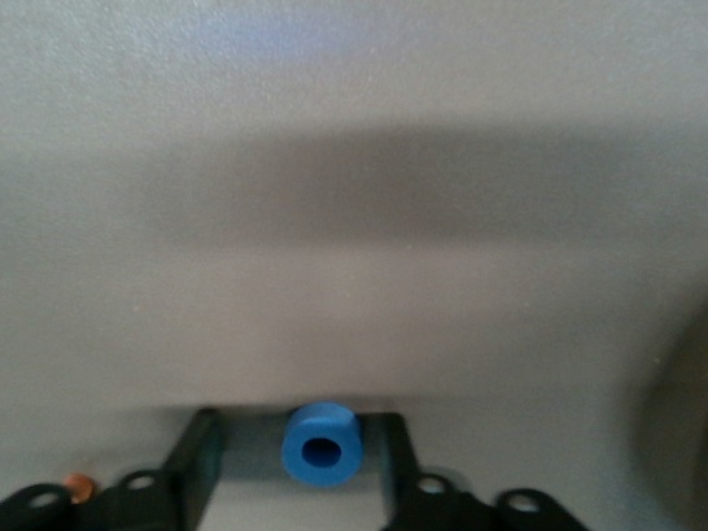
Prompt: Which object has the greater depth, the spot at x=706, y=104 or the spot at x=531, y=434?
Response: spot at x=531, y=434

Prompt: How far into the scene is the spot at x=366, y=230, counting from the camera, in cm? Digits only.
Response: 13.6

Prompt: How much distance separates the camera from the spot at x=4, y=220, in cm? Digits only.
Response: 13.2

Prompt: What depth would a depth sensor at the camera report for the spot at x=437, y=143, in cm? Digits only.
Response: 12.9

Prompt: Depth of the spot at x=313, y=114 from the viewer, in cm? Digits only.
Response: 12.6

